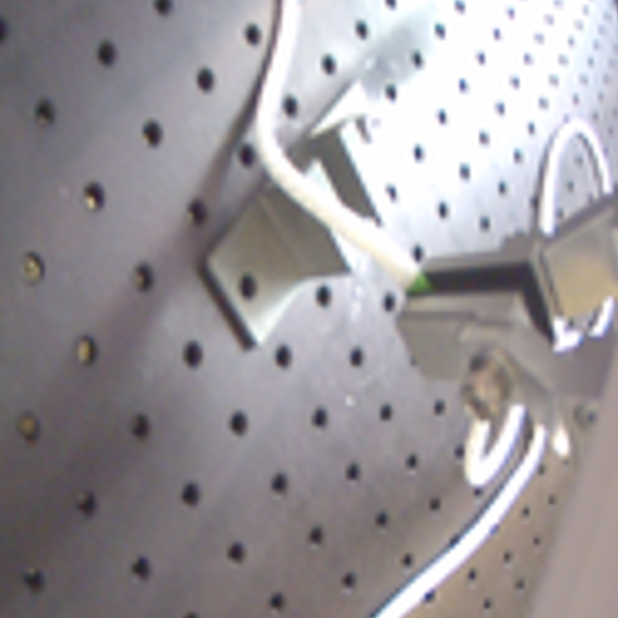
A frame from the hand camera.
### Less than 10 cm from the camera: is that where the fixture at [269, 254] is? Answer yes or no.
No

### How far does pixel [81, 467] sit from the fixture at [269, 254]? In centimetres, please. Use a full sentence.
The real-world distance between the fixture at [269, 254] and pixel [81, 467] is approximately 8.2 cm.

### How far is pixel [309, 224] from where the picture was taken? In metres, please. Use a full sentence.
Pixel [309, 224] sits 0.170 m from the camera.

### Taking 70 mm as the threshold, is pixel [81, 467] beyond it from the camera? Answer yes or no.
Yes

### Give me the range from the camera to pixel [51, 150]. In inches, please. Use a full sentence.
Looking through the camera, pixel [51, 150] is about 5.5 in away.

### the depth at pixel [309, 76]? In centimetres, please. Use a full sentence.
Pixel [309, 76] sits 19.3 cm from the camera.

